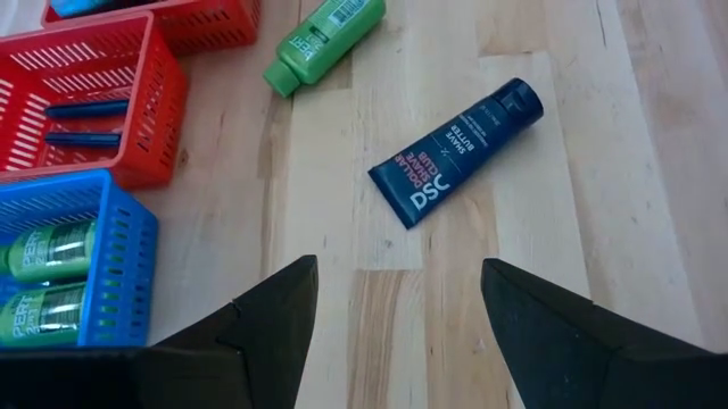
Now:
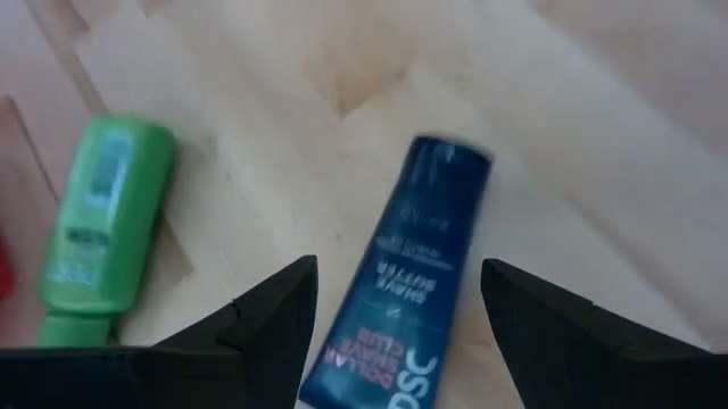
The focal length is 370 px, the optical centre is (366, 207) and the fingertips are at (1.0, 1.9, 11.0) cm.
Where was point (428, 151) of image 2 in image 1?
[516, 86]
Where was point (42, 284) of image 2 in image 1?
[284, 44]
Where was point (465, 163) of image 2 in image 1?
[529, 101]
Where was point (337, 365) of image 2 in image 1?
[399, 164]
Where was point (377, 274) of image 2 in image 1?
[449, 129]
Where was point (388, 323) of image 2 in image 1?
[438, 156]
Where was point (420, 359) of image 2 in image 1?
[441, 180]
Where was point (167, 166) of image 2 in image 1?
[370, 27]
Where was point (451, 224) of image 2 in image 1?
[500, 125]
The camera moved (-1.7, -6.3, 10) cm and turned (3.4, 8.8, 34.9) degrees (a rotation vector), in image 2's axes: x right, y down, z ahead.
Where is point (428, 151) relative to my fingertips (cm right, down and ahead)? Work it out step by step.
In image 1: (516, 86)
Lens distortion: small
Without the rotation = (516, 86) rotated by (-3.4, -8.8, -34.9) degrees = (371, 68)
Parallax in y = 68 - 151 = -83 px
Pixels from centre = 68 - 207 = -139 px
Depth = (focal length * move down - pixels from centre * move ahead) / parallax = (370 * (-6.3) - (-139) * 10) / (-83) = (-2331 - (-1390)) / (-83) = -941 / (-83) = 11.3 cm
Right of the camera = (x - centre x) * depth / focal length = (428 - 366) * 11.3 / 370 = 1.9 cm
Down from the camera = (y - centre y) * depth / focal length = (151 - 207) * 11.3 / 370 = -1.7 cm
Offset = (right, down, depth) - fingertips = (1.9, -1.7, 11.3) - (1.0, 1.9, 11.0) = (0.9, -3.6, 0.3) cm
Between the fingers? no
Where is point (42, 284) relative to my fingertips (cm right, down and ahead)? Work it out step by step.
In image 1: (284, 44)
Lens distortion: small
Without the rotation = (284, 44) rotated by (-3.4, -8.8, -34.9) degrees = (150, 155)
Parallax in y = 155 - 284 = -129 px
Pixels from centre = 155 - 207 = -52 px
Depth = (focal length * move down - pixels from centre * move ahead) / parallax = (370 * (-6.3) - (-52) * 10) / (-129) = (-2331 - (-520)) / (-129) = -1811 / (-129) = 14.0 cm
Right of the camera ≈ -12.5 cm
Down from the camera ≈ 3.0 cm
Offset = (right, down, depth) - fingertips = (-12.5, 3.0, 14.0) - (1.0, 1.9, 11.0) = (-13.5, 1.1, 3.0) cm
Between the fingers? no
